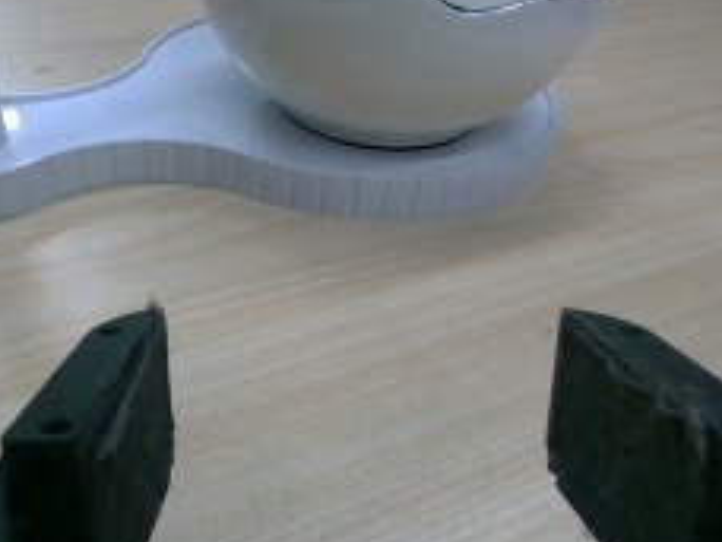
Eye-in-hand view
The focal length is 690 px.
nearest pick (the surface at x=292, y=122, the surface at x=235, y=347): The surface at x=235, y=347.
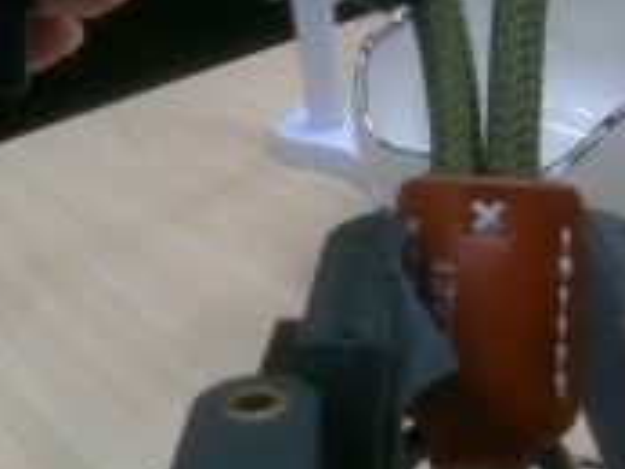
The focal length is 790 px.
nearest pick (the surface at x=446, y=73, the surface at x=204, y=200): The surface at x=446, y=73.
